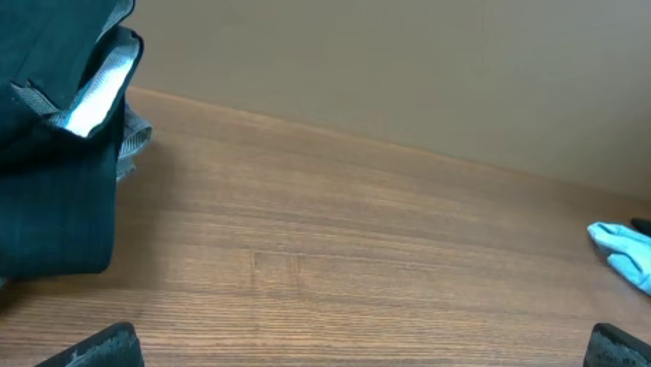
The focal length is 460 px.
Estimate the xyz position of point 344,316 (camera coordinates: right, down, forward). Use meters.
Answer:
(0.015, 0.102, 0.351)

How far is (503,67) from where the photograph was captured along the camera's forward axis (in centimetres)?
63.3

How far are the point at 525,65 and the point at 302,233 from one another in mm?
432

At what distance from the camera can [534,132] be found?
709 mm

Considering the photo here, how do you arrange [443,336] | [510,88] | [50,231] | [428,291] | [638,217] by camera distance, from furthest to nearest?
[638,217]
[510,88]
[428,291]
[443,336]
[50,231]

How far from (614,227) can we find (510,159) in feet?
0.613

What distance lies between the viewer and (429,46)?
0.600 m

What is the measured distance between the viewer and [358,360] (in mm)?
319

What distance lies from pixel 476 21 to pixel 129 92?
441mm

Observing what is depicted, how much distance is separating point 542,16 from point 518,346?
17.61 inches

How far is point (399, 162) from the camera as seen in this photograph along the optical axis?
628mm

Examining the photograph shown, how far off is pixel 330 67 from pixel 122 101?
315mm

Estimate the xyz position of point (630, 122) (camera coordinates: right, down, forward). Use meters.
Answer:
(0.516, -0.103, 0.729)

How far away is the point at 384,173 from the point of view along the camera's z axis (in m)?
0.584

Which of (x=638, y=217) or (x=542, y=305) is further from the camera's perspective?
(x=638, y=217)

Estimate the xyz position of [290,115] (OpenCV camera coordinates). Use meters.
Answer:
(-0.045, -0.092, 0.630)

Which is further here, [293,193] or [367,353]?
[293,193]

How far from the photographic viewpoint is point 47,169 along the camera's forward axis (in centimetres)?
25.5

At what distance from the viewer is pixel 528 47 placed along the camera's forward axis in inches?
24.47

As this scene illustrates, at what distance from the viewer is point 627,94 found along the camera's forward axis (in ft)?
2.272

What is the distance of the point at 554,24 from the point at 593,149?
259 mm

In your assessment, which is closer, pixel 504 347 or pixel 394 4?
pixel 504 347

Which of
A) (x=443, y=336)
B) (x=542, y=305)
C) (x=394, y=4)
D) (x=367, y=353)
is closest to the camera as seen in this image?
(x=367, y=353)
